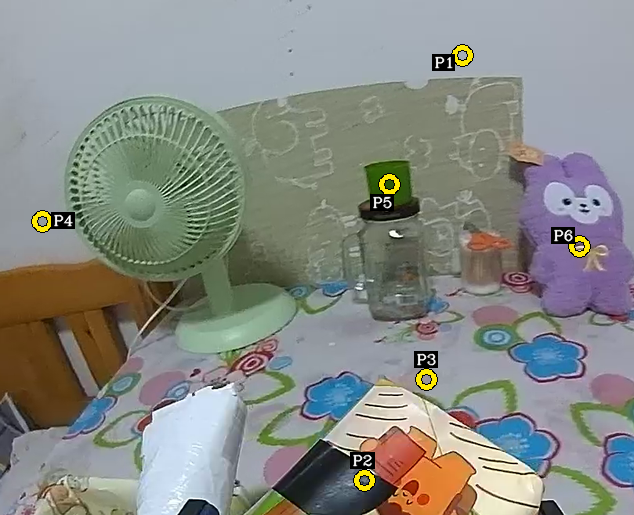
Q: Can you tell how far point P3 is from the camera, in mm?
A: 449 mm
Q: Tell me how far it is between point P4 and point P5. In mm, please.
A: 630 mm
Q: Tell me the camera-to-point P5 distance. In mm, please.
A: 536 mm
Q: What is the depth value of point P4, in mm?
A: 786 mm
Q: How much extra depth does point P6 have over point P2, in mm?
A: 405 mm
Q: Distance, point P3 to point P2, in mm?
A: 366 mm
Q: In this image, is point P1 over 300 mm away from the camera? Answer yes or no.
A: yes
